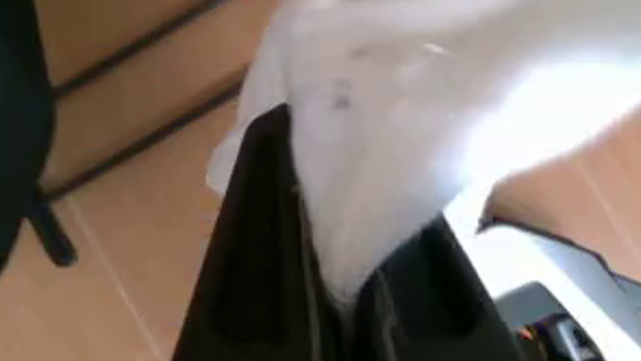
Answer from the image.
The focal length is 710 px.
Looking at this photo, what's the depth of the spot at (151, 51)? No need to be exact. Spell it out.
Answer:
four feet
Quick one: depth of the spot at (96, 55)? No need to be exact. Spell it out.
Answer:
four feet
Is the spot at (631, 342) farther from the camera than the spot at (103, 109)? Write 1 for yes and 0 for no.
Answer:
0
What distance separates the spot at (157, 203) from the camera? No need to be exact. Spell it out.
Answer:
four feet
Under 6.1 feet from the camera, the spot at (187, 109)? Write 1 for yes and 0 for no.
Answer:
1
